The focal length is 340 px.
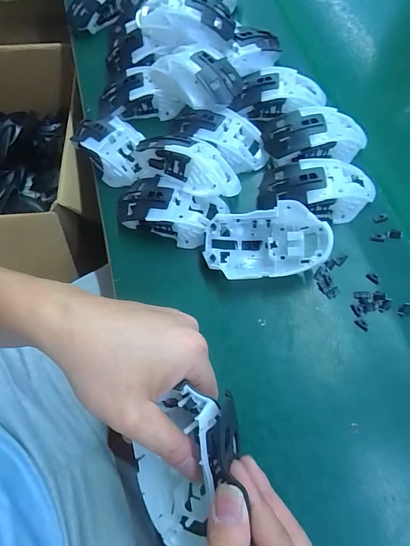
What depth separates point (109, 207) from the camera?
1.286 ft

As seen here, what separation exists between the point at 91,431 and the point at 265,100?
1.420 feet

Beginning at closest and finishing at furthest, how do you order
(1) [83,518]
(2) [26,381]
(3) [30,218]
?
(1) [83,518] < (2) [26,381] < (3) [30,218]

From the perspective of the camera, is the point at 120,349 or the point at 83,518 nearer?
the point at 120,349

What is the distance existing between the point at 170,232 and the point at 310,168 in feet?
0.515

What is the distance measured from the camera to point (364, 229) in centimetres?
34.4

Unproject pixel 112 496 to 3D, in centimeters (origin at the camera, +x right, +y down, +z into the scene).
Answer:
(-9.6, 23.2, 34.8)

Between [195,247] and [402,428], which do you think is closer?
[402,428]

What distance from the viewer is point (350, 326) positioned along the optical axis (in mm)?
311

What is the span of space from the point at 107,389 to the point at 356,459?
21.1 centimetres

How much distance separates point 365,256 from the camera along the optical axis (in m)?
0.333

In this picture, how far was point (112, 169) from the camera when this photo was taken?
0.372m

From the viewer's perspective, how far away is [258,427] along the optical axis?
0.286 m

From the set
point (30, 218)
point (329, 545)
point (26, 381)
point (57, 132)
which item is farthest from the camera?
point (57, 132)

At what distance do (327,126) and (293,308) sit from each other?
0.636ft

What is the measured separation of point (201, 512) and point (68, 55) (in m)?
0.745

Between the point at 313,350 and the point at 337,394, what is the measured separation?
4.1cm

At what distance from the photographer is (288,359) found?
0.304 m

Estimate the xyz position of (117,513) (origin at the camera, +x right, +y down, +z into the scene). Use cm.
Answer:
(-8.8, 24.2, 33.7)

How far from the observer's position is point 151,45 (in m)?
0.409

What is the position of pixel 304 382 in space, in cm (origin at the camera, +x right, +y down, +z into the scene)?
(8.8, 9.6, 29.6)

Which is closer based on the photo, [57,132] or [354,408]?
[354,408]

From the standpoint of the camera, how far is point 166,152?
1.086 ft
